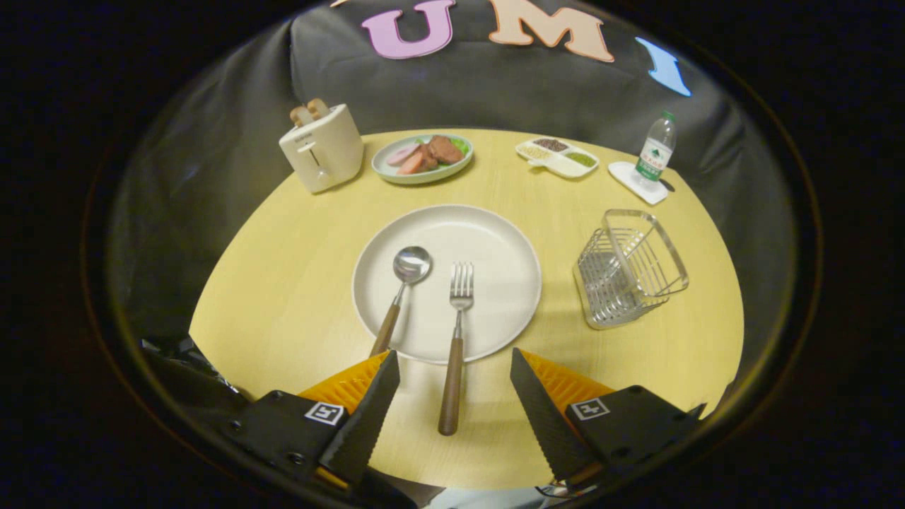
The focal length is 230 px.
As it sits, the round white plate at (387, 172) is 3.1 cm tall.
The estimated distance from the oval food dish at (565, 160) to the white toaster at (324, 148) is 47.1 cm.
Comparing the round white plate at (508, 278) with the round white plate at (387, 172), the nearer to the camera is the round white plate at (508, 278).
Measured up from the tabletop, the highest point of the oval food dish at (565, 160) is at 1.9 cm.
